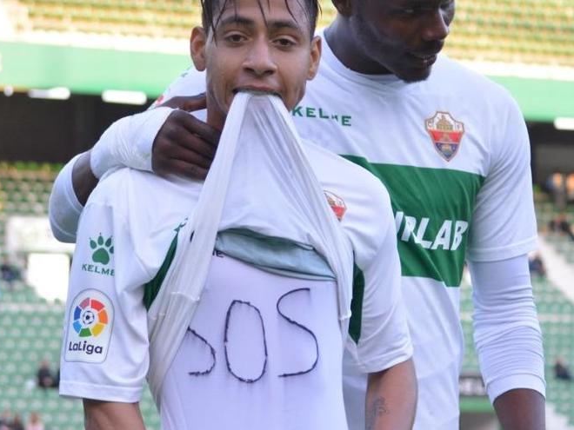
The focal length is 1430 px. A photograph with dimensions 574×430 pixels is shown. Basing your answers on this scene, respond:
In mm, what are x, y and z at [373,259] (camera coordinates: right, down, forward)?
(124, 64, 2058)

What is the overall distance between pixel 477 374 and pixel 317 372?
1478 cm

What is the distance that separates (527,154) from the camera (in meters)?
2.84

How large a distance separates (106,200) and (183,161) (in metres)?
0.12

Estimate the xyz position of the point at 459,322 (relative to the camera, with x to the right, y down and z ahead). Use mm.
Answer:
(336, 210, 2787)

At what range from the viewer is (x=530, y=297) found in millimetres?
2913

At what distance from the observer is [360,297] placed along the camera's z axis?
2.07m

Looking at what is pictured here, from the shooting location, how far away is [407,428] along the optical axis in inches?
79.8

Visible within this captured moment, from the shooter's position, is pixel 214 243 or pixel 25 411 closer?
pixel 214 243

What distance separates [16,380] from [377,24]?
45.5 feet

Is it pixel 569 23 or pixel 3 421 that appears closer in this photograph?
pixel 3 421

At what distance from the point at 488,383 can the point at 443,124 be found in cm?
57

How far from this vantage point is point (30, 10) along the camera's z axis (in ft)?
60.1

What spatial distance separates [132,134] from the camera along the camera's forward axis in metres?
2.03

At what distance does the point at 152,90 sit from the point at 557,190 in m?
6.88

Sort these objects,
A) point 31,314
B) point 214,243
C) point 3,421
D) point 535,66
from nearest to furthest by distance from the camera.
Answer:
point 214,243 < point 3,421 < point 31,314 < point 535,66

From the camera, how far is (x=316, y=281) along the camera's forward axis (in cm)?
193

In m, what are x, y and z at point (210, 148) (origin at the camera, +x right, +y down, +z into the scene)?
(-0.11, -0.09, 1.99)

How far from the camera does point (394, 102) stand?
2.74 meters

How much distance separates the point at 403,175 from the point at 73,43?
51.8 ft

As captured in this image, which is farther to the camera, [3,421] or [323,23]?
[323,23]

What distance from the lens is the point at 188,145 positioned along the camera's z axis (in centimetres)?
197

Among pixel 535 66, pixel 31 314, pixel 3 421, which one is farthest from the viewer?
pixel 535 66
